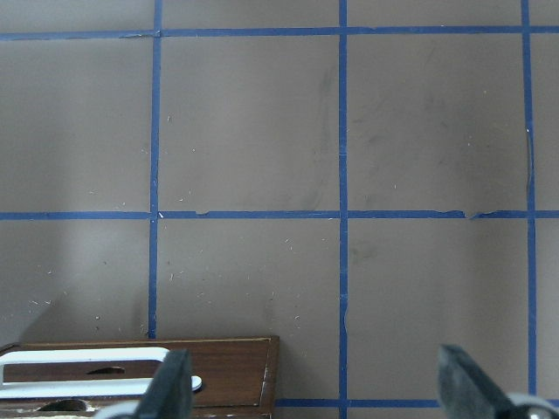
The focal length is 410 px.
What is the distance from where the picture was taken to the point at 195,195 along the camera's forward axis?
521mm

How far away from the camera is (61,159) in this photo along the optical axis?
0.526m

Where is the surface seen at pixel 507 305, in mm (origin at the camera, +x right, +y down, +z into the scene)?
(286, 120, 509)

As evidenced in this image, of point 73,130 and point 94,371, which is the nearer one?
point 94,371

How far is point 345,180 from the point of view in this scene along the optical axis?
0.518m

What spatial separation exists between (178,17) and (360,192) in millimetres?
328

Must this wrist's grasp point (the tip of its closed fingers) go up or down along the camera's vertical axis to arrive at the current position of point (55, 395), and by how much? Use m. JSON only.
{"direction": "down", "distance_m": 0.118}

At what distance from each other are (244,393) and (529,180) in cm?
42.9

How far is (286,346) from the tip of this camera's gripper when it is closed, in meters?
0.371

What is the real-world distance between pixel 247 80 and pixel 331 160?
0.490 ft

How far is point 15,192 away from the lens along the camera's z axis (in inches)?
20.71

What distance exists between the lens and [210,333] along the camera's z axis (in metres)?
0.515

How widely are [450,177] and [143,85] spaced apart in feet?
1.352

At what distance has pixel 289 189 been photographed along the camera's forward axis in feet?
1.703

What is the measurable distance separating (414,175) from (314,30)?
0.227 meters

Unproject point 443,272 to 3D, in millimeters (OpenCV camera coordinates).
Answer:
(205, 78, 512)

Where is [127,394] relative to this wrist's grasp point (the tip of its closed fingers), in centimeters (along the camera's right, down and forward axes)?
(-15.6, 11.6, 22.1)

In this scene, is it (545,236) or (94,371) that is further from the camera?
(545,236)

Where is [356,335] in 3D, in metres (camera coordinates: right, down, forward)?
(0.096, 0.157, 0.512)

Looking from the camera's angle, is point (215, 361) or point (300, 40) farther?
point (300, 40)

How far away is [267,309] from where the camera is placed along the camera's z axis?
51.5 cm

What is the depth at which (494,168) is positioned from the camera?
0.514 m

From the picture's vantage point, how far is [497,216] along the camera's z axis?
0.513 metres

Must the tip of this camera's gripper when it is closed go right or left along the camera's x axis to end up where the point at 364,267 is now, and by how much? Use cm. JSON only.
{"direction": "right", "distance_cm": 9.4}

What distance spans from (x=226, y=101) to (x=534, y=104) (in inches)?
15.49
